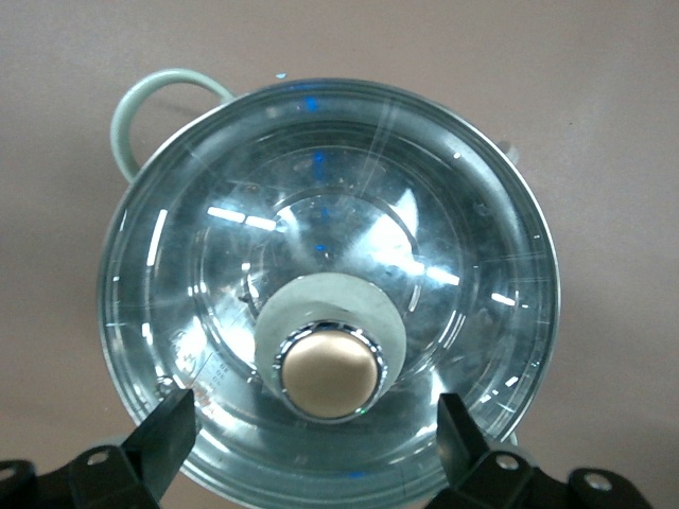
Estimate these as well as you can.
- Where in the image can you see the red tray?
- I don't see a red tray.
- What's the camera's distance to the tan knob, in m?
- Approximately 0.151 meters
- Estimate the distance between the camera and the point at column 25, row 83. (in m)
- Approximately 0.314 meters
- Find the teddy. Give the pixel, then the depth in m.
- This photo doesn't show any teddy.
